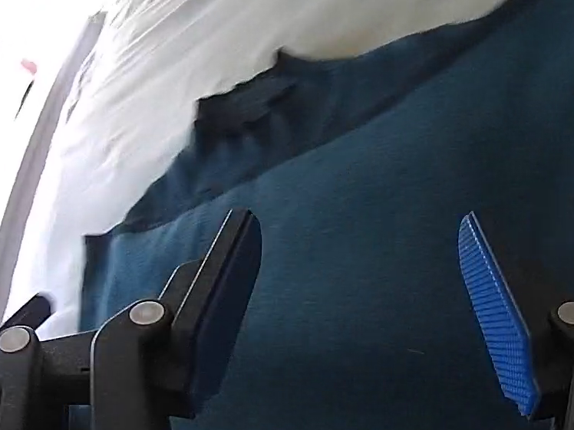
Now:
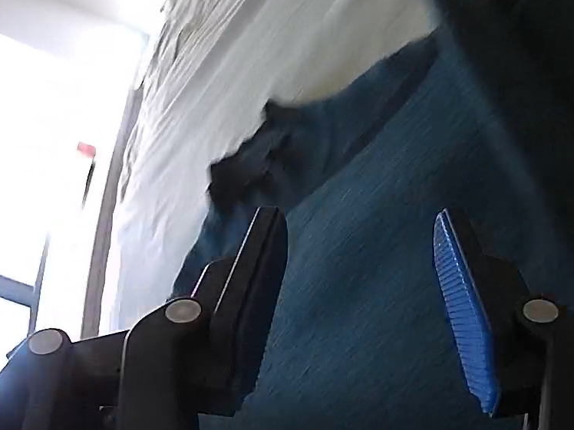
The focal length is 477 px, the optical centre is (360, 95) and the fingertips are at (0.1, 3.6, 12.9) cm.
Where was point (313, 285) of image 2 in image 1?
[313, 231]
